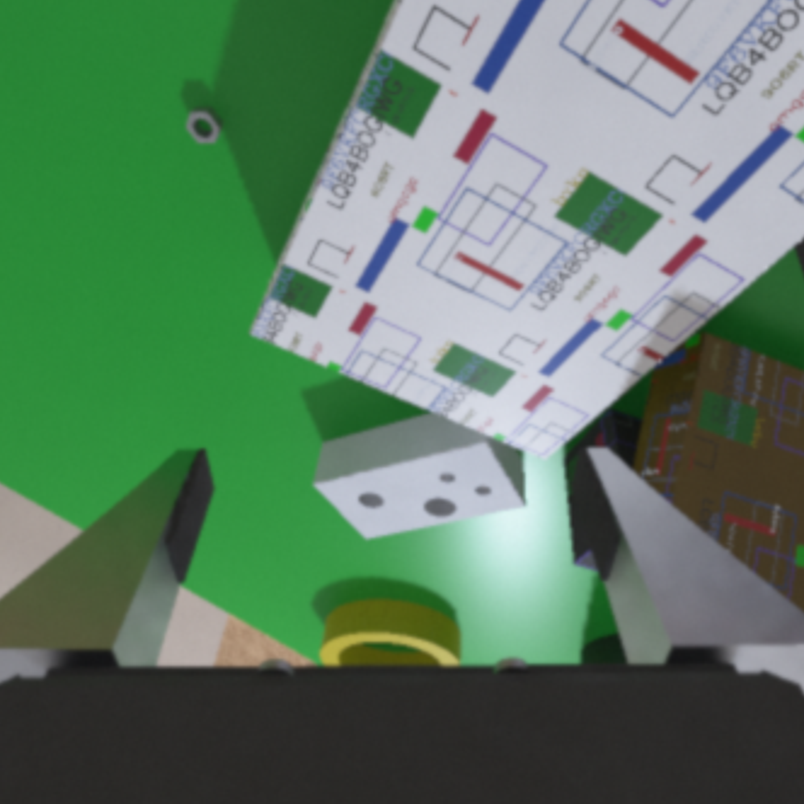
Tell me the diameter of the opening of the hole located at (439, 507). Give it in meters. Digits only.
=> 0.016
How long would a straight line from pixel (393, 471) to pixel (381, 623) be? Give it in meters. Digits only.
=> 0.181
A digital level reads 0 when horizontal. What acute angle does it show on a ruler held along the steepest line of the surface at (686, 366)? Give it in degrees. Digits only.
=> 89
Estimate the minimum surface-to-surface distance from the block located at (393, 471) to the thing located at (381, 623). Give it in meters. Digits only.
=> 0.120
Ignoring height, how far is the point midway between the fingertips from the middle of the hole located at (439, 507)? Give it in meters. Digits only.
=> 0.145
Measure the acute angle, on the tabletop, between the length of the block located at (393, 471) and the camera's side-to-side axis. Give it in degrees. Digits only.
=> 27
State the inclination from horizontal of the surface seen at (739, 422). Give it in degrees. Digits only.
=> 57
